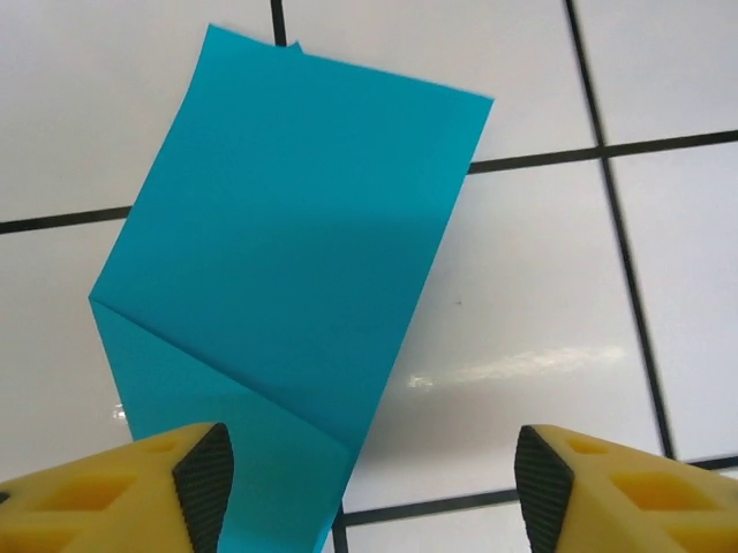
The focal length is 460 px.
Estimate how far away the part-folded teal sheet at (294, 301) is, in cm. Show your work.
True span ≈ 9.4 cm
Edge pixels: (120, 234), (401, 342)
Span in the image = sqrt((401 - 120)^2 + (342 - 234)^2) = 301 px
Depth = focal length * true span / span in the image = 460 * 9.4 / 301 = 14.4 cm
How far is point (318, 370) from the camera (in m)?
0.136
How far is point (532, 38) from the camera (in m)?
0.154
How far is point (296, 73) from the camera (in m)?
0.150
